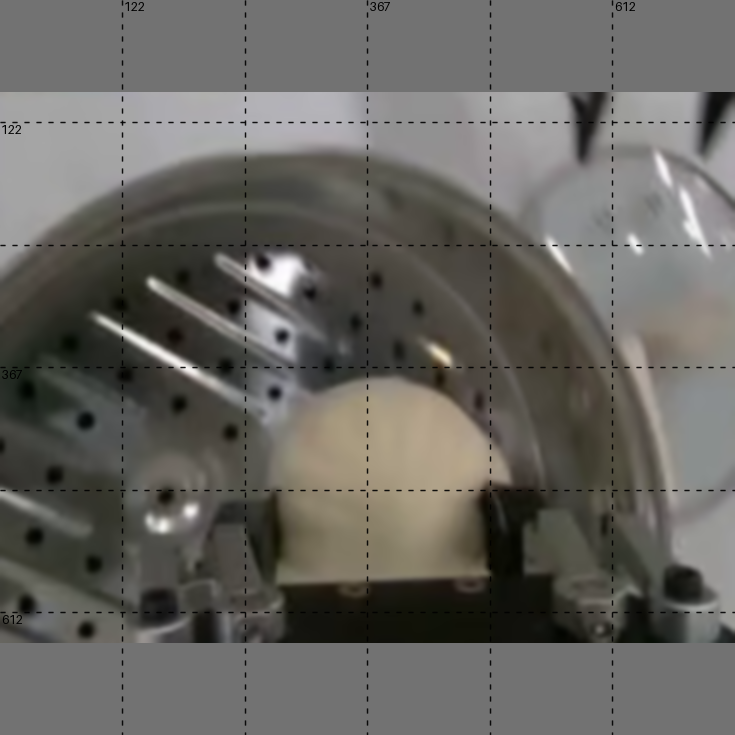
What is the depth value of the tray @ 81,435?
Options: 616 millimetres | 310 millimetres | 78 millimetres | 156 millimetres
310 millimetres
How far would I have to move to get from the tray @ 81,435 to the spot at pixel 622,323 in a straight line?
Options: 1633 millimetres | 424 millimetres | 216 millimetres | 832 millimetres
424 millimetres
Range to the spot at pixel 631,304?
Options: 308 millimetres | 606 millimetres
606 millimetres
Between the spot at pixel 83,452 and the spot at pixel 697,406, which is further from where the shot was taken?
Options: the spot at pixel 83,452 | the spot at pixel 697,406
the spot at pixel 697,406
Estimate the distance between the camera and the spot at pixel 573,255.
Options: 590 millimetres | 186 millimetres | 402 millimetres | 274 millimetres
590 millimetres
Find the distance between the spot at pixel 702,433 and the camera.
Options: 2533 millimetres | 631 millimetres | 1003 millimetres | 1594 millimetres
631 millimetres
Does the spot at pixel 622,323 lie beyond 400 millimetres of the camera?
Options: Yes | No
Yes
